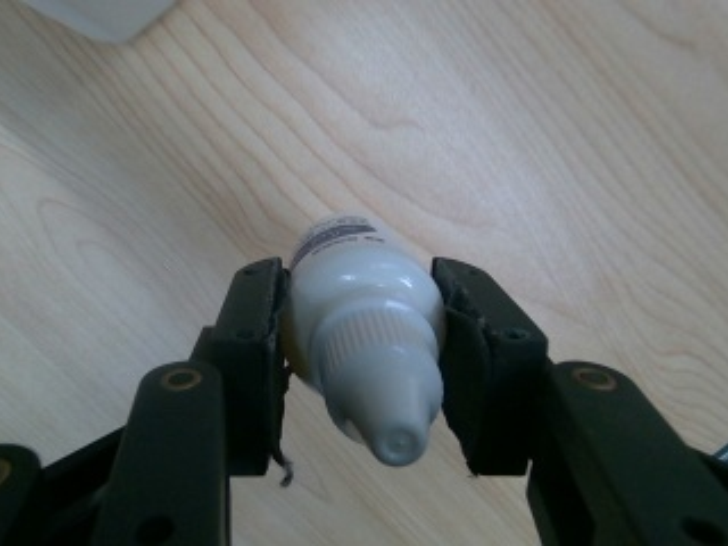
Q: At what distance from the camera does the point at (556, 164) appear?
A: About 199 millimetres.
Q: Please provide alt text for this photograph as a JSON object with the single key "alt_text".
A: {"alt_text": "A small pale bottle with a tapered cap held between the two black jaws of a gripper."}
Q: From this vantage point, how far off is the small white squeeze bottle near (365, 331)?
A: About 80 millimetres.
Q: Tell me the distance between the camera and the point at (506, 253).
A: About 204 millimetres.
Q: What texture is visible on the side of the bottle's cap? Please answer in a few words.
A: Fine raised ridges
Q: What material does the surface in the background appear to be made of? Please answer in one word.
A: Wood
